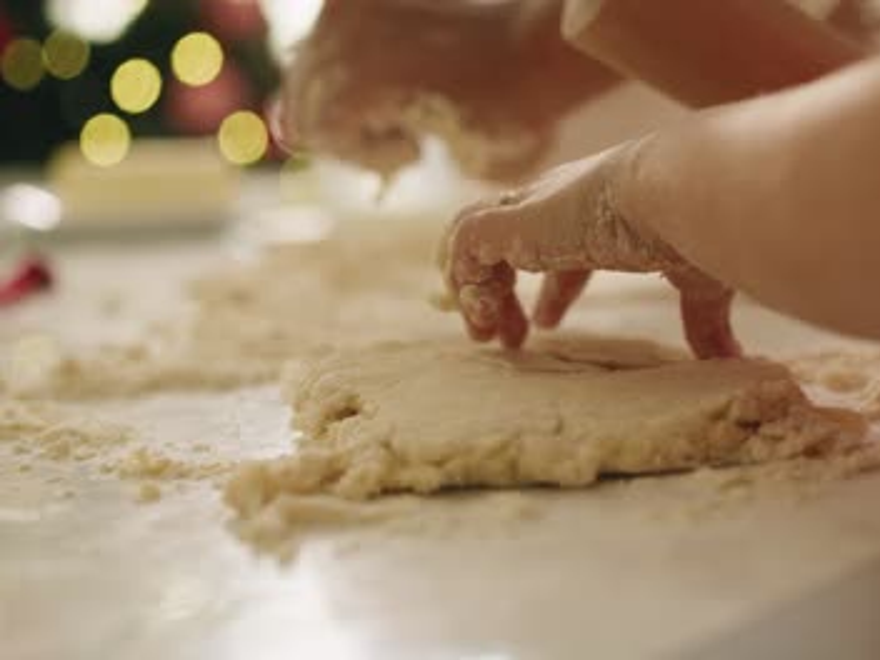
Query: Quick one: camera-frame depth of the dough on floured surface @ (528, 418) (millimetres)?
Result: 661 mm
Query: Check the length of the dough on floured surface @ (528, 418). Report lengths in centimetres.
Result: 21 cm
